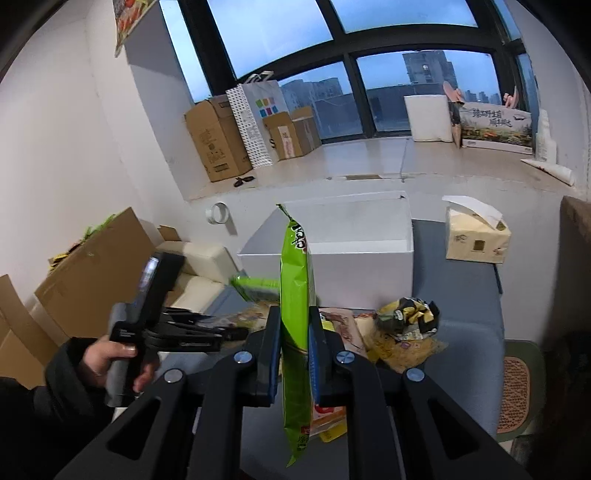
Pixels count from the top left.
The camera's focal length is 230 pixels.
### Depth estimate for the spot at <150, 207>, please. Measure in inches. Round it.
roughly 48 in

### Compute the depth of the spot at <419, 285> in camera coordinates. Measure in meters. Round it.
roughly 0.35 m

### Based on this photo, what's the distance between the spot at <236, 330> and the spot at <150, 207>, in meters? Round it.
roughly 1.30 m

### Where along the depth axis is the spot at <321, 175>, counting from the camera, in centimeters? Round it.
roughly 59 cm

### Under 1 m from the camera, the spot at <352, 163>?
yes

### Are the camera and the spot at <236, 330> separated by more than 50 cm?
no

